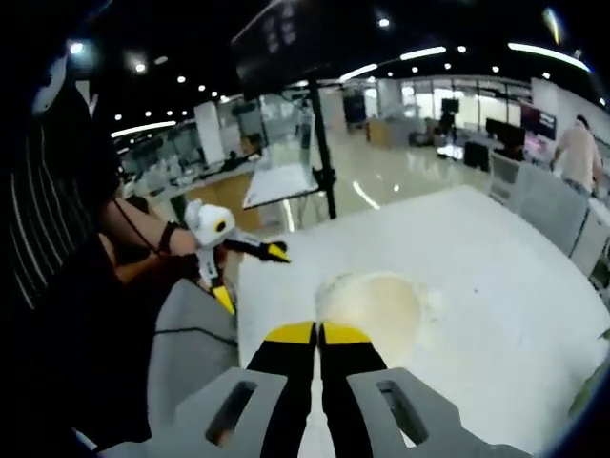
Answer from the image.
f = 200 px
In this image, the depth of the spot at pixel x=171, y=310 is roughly 315 mm.
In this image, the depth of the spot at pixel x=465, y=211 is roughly 690 mm.
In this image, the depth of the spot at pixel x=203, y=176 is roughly 1829 mm.
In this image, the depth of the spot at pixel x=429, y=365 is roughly 284 mm.
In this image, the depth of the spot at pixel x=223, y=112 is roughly 5063 mm.
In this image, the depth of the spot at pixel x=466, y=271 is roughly 449 mm.
